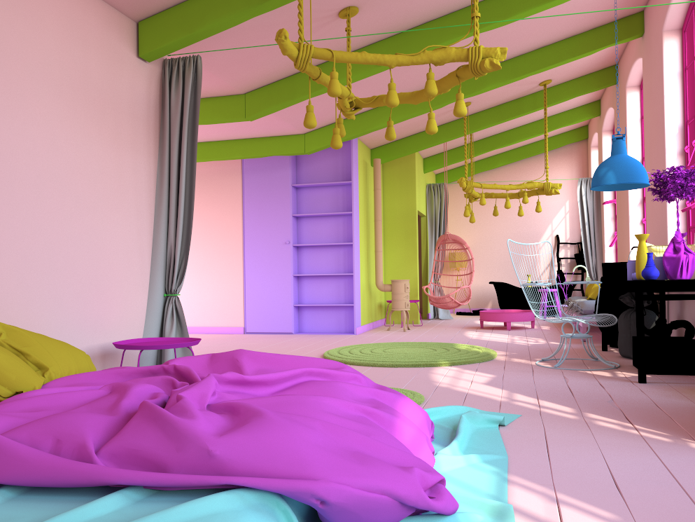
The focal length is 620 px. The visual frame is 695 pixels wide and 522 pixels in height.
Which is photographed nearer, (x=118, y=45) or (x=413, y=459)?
(x=413, y=459)

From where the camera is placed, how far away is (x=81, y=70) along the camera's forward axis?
170 inches

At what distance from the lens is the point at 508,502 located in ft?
7.82

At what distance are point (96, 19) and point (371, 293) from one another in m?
6.84

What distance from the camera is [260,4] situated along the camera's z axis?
4.69 meters

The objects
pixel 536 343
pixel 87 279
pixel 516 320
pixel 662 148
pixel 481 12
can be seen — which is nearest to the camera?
pixel 87 279

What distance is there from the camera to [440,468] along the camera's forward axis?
276cm

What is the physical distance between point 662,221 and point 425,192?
6.20 meters

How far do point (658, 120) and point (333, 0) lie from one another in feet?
13.3

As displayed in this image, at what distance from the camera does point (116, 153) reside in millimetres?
4678

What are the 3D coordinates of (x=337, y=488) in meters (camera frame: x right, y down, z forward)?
(-0.03, 0.69, 1.87)

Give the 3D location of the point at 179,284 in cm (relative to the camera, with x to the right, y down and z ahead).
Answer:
(-141, 20, 520)

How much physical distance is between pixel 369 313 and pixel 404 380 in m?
5.13

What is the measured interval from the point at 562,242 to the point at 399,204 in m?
4.52

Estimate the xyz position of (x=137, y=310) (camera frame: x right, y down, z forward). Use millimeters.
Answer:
(-1652, 386, 4882)

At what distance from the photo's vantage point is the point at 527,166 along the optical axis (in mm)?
14087

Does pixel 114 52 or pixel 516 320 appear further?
pixel 516 320

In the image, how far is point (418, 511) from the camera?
216 cm

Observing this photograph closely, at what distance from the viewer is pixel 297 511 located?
2.00 meters

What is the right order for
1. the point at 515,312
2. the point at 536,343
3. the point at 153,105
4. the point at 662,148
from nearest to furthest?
the point at 153,105, the point at 662,148, the point at 536,343, the point at 515,312

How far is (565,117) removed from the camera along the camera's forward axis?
11.8 meters

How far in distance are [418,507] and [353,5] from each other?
4.78 meters

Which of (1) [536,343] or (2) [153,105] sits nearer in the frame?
(2) [153,105]
